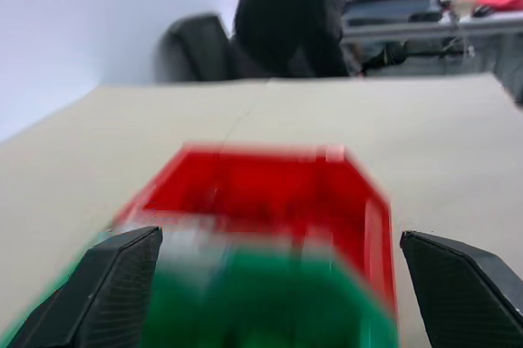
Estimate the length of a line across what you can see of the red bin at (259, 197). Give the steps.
Physical span ≈ 19.4 cm
Endpoints: (162, 168), (391, 237)
Span in the image = √((391 − 162)² + (237 − 168)²) = 239 px
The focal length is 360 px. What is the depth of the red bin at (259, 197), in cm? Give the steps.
Depth = focal length × physical span ÷ span in the image = 360 × 19.4 ÷ 239 = 29.2 cm
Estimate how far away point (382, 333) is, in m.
0.182
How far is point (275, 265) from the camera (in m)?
0.195
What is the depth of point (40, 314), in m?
0.061
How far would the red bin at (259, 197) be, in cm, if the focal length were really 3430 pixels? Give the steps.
Depth = focal length × physical span ÷ span in the image = 3430 × 19.4 ÷ 239 = 278.4 cm
